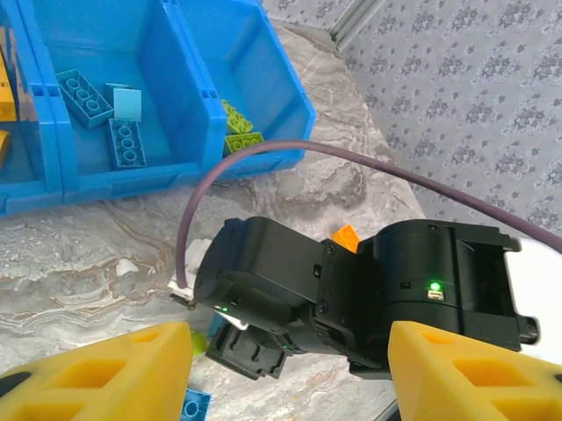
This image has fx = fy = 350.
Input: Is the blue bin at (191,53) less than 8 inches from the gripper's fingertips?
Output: no
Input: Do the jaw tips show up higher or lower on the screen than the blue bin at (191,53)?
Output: lower
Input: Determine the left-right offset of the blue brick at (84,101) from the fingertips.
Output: left 23.4 centimeters
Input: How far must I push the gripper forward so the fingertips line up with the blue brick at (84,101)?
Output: 33.4 centimeters
